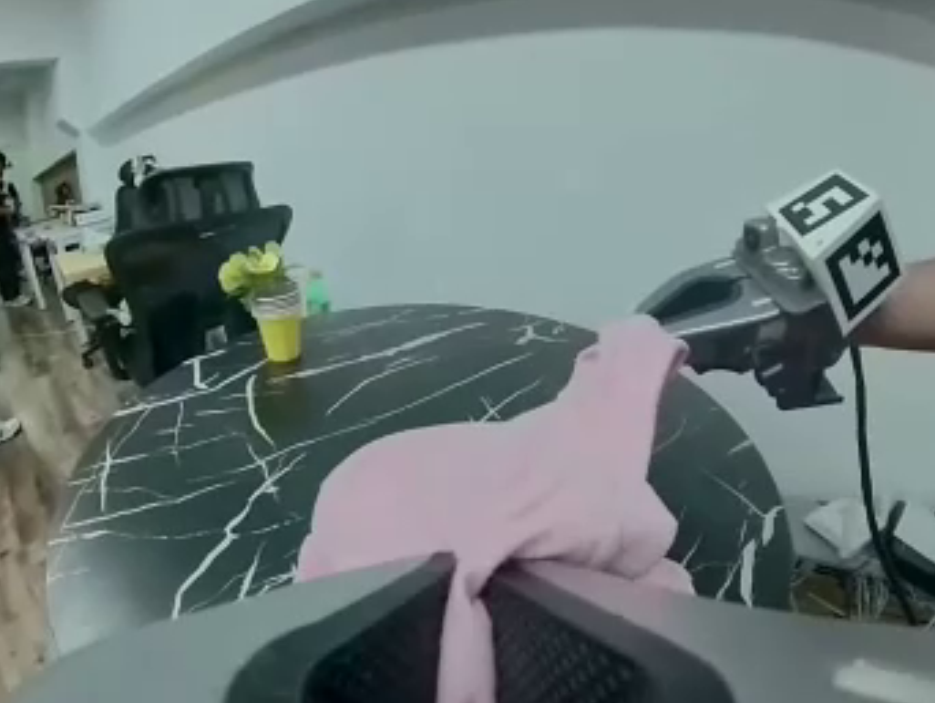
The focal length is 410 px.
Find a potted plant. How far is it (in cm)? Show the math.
Location: (258, 277)
Edge pixels: (244, 252), (294, 359)
Size in pixels = √((294 - 244)² + (359 - 252)²) = 118 px
Actual size ≈ 17.2 cm
Depth = focal length × actual size / size in pixels = 410 × 17.2 / 118 = 59.8 cm
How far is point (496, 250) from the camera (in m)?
1.093
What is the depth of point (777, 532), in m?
0.309
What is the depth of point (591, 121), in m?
0.840
